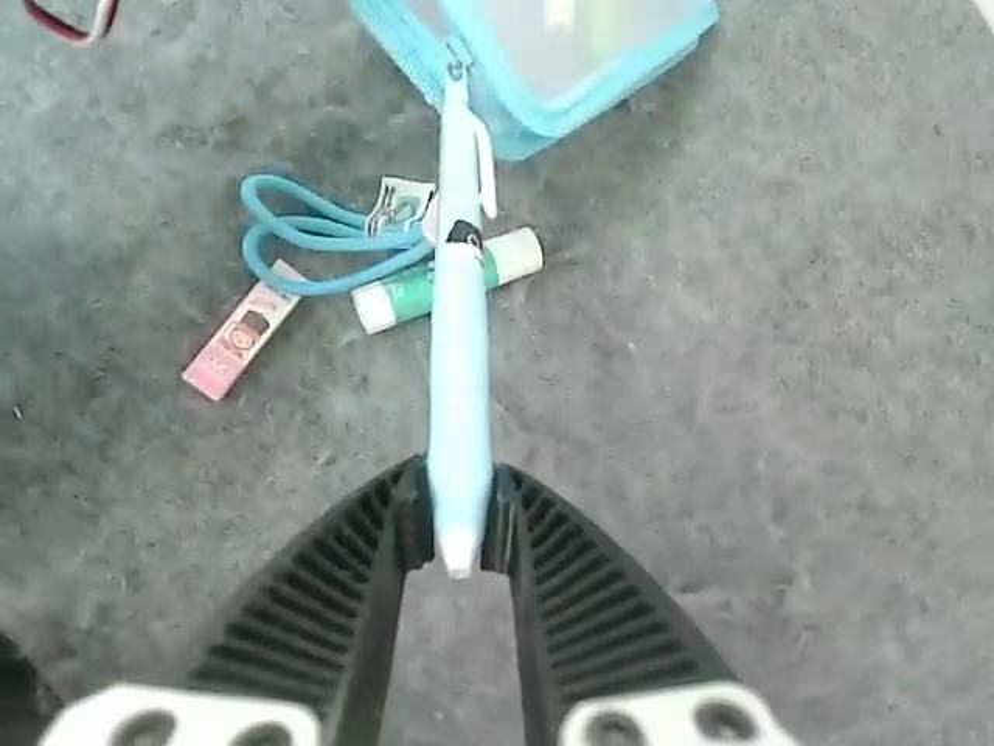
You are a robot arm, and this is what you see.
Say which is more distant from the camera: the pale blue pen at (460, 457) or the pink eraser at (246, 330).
the pink eraser
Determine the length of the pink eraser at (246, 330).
about 4.8 cm
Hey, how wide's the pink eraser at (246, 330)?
about 1.6 cm
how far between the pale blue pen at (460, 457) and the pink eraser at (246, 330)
about 17.0 cm
